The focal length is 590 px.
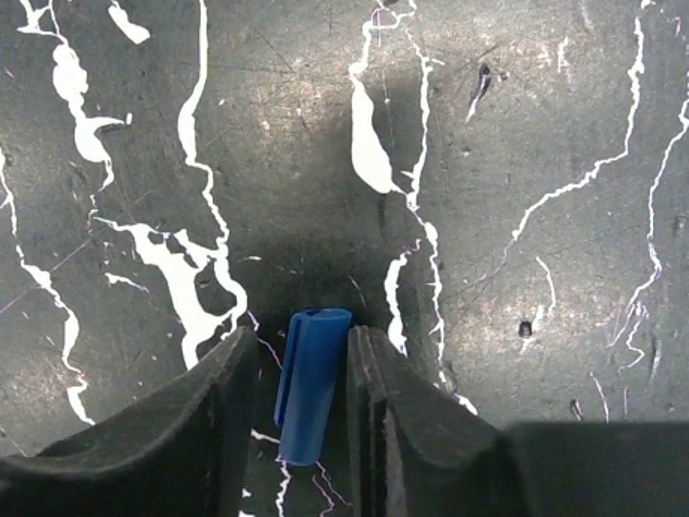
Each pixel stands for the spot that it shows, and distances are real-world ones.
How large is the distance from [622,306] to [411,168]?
6.3 cm

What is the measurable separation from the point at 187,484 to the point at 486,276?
9.8 centimetres

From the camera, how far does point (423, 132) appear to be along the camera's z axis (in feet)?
0.463

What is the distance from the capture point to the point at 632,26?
13.4 cm

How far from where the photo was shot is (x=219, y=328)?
0.504 ft

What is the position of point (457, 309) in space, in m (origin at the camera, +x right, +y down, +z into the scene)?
(0.029, 0.013, 0.149)

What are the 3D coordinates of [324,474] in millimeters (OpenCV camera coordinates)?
(-6, 59, 161)

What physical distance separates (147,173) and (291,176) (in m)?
0.036

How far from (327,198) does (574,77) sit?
64 mm

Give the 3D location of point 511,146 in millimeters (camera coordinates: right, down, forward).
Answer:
(40, -27, 141)

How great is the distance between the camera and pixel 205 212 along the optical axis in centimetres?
14.8

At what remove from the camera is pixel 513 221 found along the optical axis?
0.474 ft

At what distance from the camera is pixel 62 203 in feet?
0.489

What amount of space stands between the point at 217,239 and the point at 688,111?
116 mm

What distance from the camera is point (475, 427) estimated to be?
0.082 meters

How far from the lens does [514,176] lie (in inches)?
5.60

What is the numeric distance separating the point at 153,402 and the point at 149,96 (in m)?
0.082

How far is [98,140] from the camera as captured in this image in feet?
0.477
